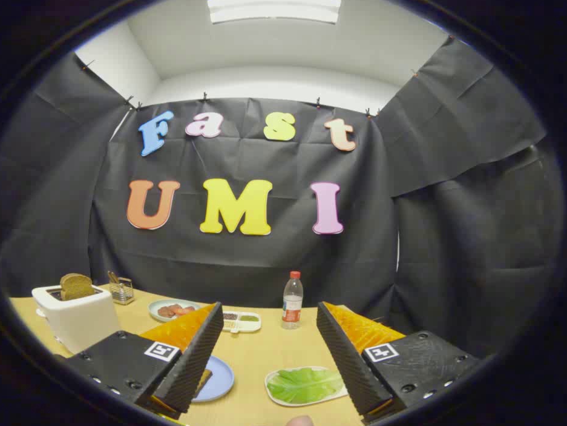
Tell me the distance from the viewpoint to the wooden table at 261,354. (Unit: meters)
0.364 meters

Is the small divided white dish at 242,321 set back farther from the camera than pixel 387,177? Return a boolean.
False

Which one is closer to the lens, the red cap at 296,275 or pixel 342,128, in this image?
The red cap at 296,275

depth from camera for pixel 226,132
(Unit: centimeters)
102.2 centimeters

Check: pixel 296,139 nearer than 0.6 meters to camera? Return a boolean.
False

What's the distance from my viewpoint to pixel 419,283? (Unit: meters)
0.713 meters

